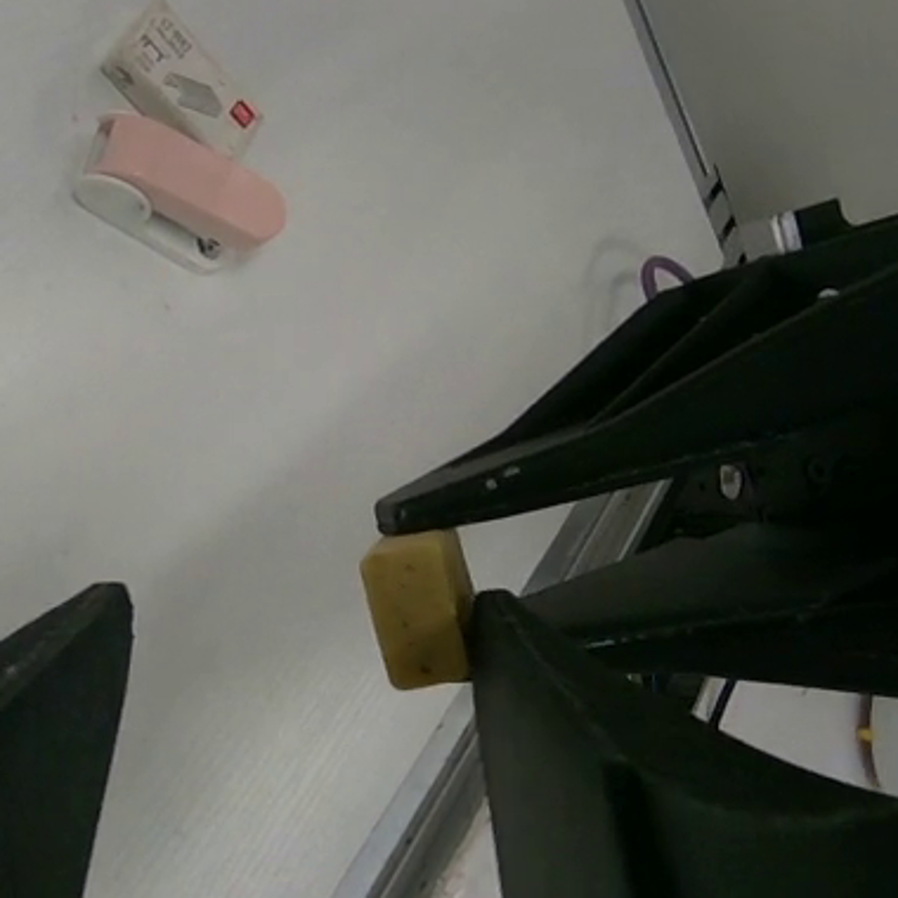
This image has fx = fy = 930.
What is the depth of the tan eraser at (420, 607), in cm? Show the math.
Physical size ≈ 2.4 cm
Edge pixels: (410, 534), (431, 683)
Apparent size = √((431 − 410)² + (683 − 534)²) = 150 px
Depth = focal length × physical size ÷ apparent size = 930 × 2.4 ÷ 150 = 14.9 cm
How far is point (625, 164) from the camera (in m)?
0.55
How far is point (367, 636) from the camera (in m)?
0.39
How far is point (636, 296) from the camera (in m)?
0.55
